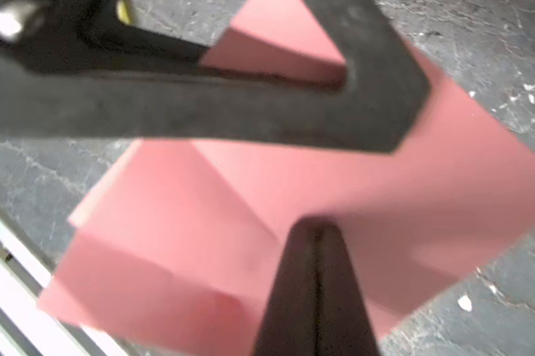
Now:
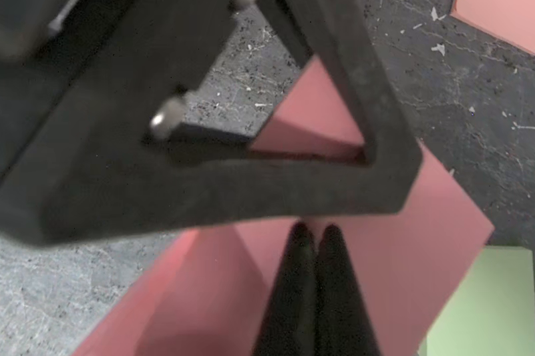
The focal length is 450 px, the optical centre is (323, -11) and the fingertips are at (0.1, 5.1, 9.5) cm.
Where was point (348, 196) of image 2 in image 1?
[306, 126]
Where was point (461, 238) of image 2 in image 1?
[511, 192]
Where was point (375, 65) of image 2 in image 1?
out of view
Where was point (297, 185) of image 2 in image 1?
[227, 106]
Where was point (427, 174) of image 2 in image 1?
[443, 110]
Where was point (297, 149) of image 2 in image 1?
[255, 66]
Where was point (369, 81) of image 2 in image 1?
out of view
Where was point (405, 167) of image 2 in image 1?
[396, 97]
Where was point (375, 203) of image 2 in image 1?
[347, 138]
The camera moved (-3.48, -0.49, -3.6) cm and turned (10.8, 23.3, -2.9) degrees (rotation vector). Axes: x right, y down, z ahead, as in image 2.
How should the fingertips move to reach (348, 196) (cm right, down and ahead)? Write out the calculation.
Match in image 1: (306, 126)
Lens distortion: small
With the camera's turn undone = (306, 126) rotated by (-10.8, -23.3, 2.9) degrees = (86, 243)
Shift in x = 86 - 348 = -262 px
Pixels from centre = 86 - 323 = -237 px
Depth = (focal length · move right - pixels from centre · move ahead) / shift = (450 · (-3.48) - (-237) · (-3.6)) / (-262) = (-1566 - 853.2) / (-262) = -2419.2 / (-262) = 9.2 cm
Right of the camera ≈ 0.5 cm
Down from the camera ≈ 4.0 cm
Offset = (right, down, depth) - fingertips = (0.5, 4.0, 9.2) - (0.1, 5.1, 9.5) = (0.4, -1.1, -0.3) cm
Between the fingers? maybe
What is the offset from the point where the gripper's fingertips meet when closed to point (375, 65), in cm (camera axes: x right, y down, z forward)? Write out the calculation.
Match in image 1: out of view, so can't triangulate
Estimated depth ≈ 9.5 cm
Right of the camera = (x - centre x) · depth / focal length = (375 - 323) · 9.5 / 450 = 1.1 cm
Down from the camera = (y - centre y) · depth / focal length = (65 - (-11)) · 9.5 / 450 = 1.6 cm
Offset = (right, down, depth) - fingertips = (1.1, 1.6, 9.5) - (0.1, 5.1, 9.5) = (1.0, -3.5, 0.0) cm
Between the fingers? no
